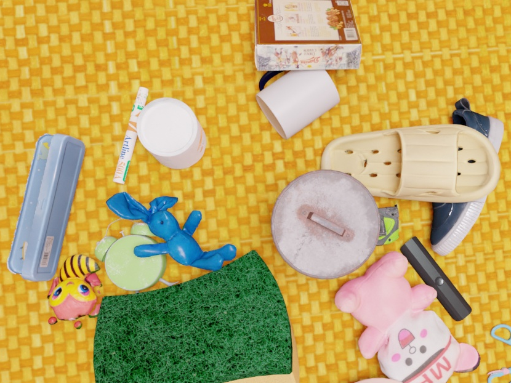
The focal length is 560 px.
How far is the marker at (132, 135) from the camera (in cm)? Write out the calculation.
Edge pixels: (144, 87), (118, 183)
Real size parallel to the image plane ≈ 14.7 cm
Apparent size = √((144 - 118)² + (183 - 87)²) = 99 px
Distance = focal length · real size / apparent size = 560 · 14.7 / 99 = 83.2 cm
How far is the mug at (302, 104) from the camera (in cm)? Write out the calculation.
Edge pixels: (267, 119), (330, 76)
Real size parallel to the image plane ≈ 11.2 cm
Apparent size = √((330 - 267)² + (119 - 76)²) = 76 px
Distance = focal length · real size / apparent size = 560 · 11.2 / 76 = 82.5 cm
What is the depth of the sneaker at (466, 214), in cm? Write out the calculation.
Edge pixels: (467, 100), (434, 252)
Real size parallel to the image plane ≈ 23.3 cm
Apparent size = √((467 - 434)² + (252 - 100)²) = 156 px
Distance = focal length · real size / apparent size = 560 · 23.3 / 156 = 83.6 cm
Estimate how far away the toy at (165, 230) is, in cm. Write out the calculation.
Edge pixels: (107, 200), (235, 254)
Real size parallel to the image plane ≈ 19.4 cm
Apparent size = √((235 - 107)² + (254 - 200)²) = 139 px
Distance = focal length · real size / apparent size = 560 · 19.4 / 139 = 78.2 cm
